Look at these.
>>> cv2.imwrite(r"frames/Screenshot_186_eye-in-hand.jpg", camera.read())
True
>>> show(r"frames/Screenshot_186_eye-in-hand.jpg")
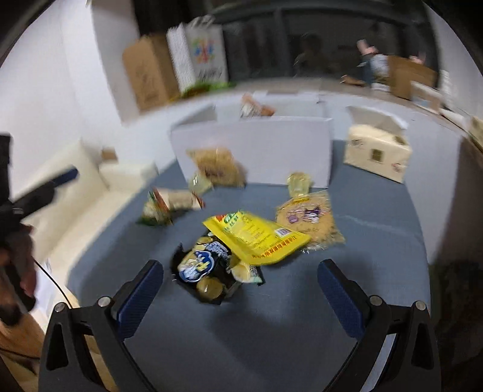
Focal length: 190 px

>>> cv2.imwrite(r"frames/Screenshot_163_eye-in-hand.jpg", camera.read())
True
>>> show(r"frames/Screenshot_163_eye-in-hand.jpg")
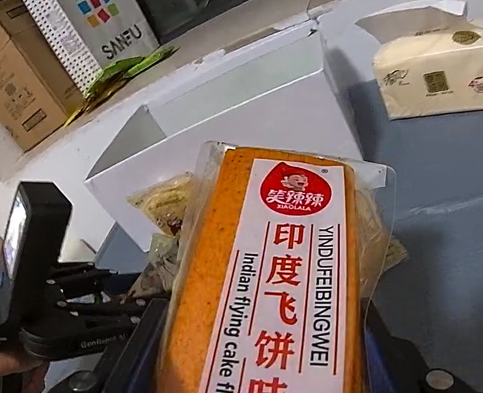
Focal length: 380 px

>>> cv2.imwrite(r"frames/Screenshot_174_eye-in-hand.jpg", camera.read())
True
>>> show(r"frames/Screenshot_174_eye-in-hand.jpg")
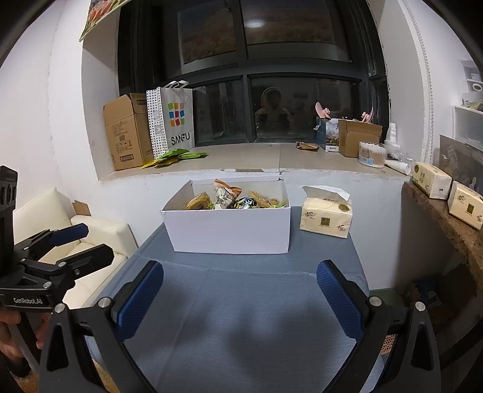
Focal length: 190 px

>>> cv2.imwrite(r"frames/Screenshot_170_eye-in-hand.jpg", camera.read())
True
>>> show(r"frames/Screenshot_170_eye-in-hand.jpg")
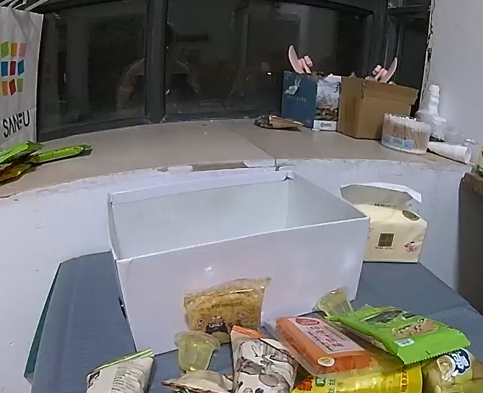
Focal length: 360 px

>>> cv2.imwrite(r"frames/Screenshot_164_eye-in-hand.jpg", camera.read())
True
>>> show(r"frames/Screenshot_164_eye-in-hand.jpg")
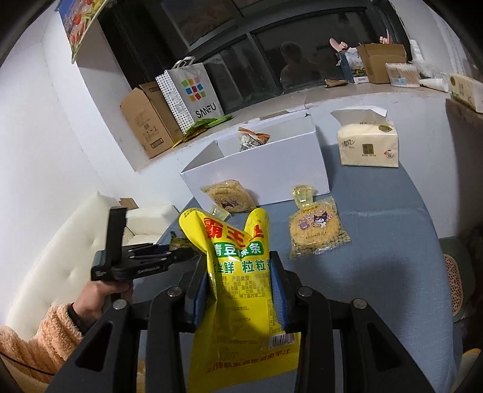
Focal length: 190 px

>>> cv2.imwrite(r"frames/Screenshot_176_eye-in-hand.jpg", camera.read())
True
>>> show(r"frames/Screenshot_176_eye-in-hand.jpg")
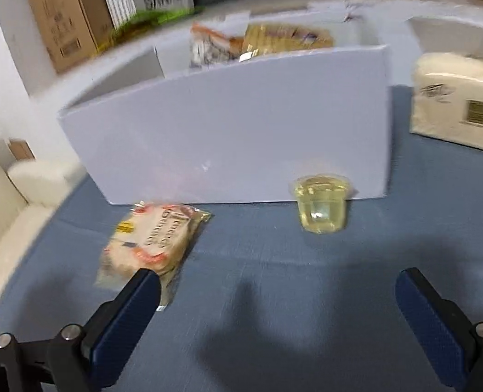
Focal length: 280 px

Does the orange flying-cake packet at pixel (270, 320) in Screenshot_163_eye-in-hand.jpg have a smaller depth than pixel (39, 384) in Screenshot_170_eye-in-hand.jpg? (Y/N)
Y
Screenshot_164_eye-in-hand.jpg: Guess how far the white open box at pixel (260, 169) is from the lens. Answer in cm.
approx. 32.3 cm
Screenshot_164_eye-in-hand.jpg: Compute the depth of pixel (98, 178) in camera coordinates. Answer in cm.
approx. 115.8 cm
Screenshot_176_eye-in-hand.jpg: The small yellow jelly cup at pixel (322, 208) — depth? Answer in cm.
approx. 19.0 cm
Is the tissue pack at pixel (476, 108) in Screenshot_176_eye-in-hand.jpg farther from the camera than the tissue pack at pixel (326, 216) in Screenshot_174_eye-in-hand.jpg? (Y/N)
N
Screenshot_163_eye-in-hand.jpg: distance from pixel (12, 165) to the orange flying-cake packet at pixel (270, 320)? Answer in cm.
approx. 108.5 cm
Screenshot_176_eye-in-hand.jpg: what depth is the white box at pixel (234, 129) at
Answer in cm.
approx. 18.9 cm
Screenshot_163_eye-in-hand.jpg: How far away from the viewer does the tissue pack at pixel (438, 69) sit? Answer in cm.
approx. 33.0 cm
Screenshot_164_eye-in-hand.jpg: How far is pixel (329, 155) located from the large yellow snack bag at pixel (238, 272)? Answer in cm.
approx. 42.0 cm
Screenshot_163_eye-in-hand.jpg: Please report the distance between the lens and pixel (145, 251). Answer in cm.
approx. 46.1 cm
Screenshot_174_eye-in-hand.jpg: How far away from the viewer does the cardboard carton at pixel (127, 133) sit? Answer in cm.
approx. 77.2 cm
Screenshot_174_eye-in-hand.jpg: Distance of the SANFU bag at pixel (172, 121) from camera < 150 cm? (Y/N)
Y
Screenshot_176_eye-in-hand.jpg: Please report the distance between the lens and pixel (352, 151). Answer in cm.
approx. 17.9 cm
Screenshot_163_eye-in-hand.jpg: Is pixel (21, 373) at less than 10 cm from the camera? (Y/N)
N
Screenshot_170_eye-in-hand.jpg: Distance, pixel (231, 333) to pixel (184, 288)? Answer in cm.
approx. 6.7 cm
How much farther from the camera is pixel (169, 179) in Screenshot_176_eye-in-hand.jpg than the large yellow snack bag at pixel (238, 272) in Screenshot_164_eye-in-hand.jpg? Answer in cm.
14.4 cm
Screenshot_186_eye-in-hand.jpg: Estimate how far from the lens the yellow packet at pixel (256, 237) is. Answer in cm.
approx. 19.7 cm
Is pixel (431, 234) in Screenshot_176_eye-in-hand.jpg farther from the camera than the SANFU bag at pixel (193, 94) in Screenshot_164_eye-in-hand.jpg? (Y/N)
N
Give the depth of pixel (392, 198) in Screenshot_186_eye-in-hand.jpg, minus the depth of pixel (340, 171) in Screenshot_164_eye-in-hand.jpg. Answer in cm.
-11.1 cm
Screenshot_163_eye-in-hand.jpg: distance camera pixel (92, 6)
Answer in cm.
approx. 90.0 cm
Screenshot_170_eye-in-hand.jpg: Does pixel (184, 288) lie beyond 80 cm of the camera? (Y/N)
N
